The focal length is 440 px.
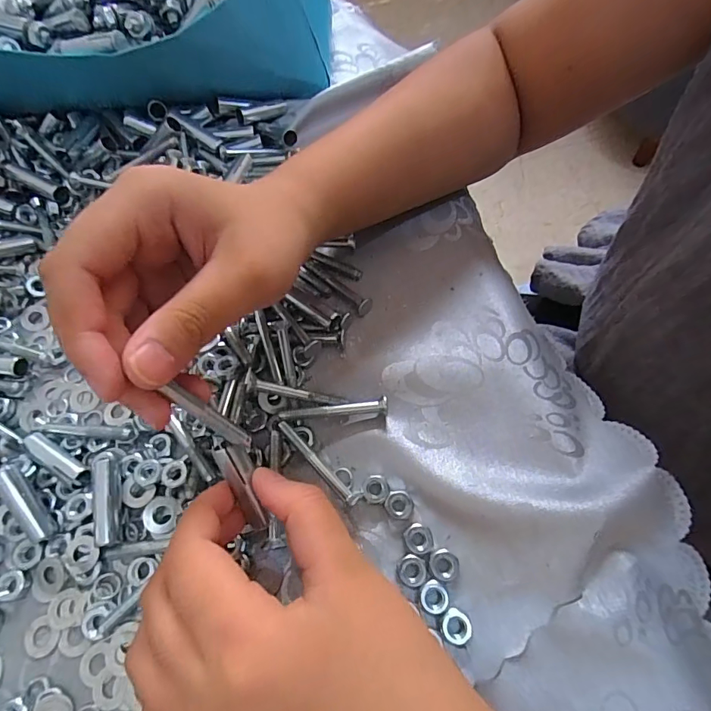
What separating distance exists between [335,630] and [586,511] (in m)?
0.136

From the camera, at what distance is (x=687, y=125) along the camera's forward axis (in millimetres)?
223

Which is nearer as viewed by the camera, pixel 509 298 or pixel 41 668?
pixel 41 668

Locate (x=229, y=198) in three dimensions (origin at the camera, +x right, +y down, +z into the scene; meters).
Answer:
(-0.049, -0.061, 0.169)

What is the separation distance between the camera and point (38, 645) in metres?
0.199

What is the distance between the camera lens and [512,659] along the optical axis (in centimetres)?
18.3

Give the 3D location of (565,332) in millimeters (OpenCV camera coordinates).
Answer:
(185, -20, 384)

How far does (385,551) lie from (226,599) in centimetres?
9.8

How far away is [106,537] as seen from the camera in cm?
20.3

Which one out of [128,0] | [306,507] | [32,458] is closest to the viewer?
[306,507]

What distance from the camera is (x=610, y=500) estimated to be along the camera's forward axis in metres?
0.206

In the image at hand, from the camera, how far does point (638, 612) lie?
0.626ft

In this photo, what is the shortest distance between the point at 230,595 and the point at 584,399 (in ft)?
0.685

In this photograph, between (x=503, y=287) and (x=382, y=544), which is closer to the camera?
(x=382, y=544)

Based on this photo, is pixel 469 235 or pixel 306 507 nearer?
pixel 306 507

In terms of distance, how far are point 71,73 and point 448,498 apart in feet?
1.102

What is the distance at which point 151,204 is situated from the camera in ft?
0.475

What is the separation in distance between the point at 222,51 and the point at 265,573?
1.008ft

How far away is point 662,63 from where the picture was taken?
24.5 centimetres

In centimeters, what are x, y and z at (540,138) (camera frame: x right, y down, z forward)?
(12.7, -14.8, 29.9)

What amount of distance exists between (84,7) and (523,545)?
39.2 cm

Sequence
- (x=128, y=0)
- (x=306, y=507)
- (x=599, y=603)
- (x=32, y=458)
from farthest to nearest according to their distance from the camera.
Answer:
(x=128, y=0) > (x=32, y=458) > (x=599, y=603) > (x=306, y=507)

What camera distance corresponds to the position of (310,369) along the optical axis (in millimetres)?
248
